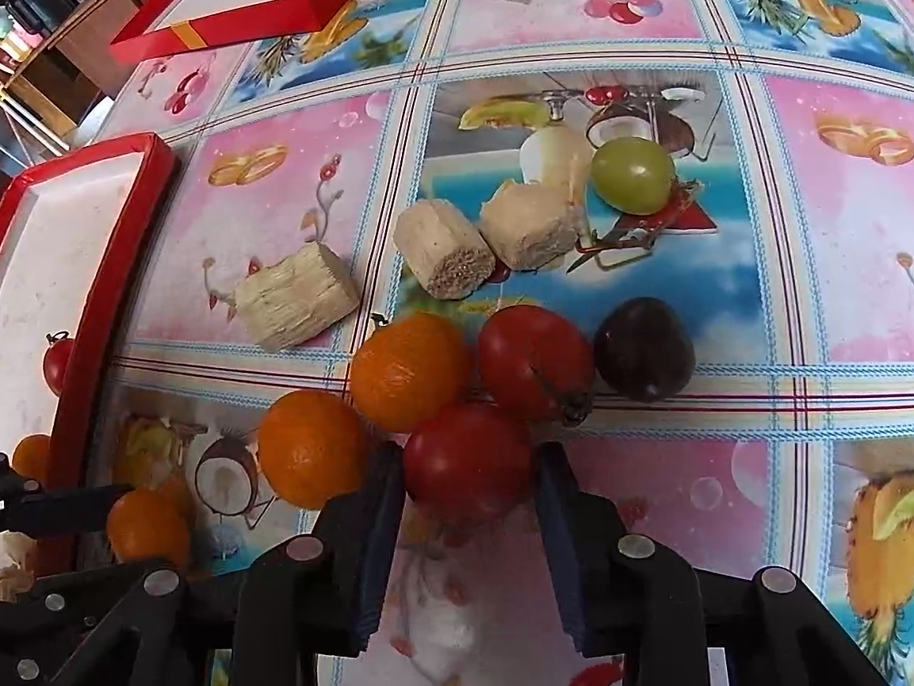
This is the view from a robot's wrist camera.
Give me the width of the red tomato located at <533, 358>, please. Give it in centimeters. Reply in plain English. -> Around 3.0 cm across.
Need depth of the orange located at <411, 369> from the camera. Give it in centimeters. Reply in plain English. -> I'd say 12.4 cm.
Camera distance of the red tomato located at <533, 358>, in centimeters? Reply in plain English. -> About 11.7 cm from the camera.
